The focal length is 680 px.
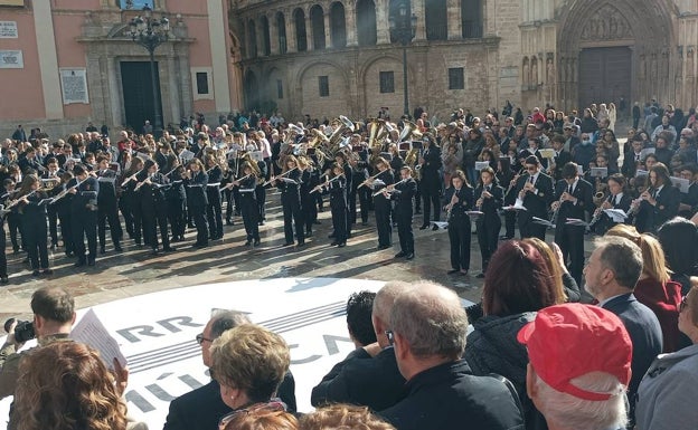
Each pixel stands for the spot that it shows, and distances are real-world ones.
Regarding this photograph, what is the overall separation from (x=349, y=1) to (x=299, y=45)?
16.1ft

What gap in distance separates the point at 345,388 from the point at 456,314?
2.69 ft

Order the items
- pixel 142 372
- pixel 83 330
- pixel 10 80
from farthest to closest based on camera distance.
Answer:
pixel 10 80 > pixel 142 372 > pixel 83 330

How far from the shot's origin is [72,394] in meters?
2.72

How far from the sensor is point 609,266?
163 inches

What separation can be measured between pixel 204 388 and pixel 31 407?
97 centimetres

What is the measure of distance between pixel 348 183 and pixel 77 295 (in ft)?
20.8

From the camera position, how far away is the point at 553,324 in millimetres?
2607

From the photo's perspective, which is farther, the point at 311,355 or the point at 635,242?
the point at 311,355

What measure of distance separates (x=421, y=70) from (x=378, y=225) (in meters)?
24.6

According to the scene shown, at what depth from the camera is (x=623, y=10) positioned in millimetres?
32812

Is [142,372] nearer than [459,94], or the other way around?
[142,372]

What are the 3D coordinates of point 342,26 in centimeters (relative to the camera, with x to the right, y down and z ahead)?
(-35, -1084, 3875)

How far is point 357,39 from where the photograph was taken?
122 feet

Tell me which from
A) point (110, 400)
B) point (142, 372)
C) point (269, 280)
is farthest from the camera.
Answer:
point (269, 280)

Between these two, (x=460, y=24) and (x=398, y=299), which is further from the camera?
(x=460, y=24)

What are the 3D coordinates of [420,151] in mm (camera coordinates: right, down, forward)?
(1659, -1490, 15789)

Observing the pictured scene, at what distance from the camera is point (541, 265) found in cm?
380

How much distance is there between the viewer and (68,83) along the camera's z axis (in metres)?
29.1

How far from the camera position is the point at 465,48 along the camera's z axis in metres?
35.5

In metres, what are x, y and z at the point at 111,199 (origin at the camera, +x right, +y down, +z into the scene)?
(-4.72, -0.31, 13.41)

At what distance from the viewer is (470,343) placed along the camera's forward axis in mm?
3516

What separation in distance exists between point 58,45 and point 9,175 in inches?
709
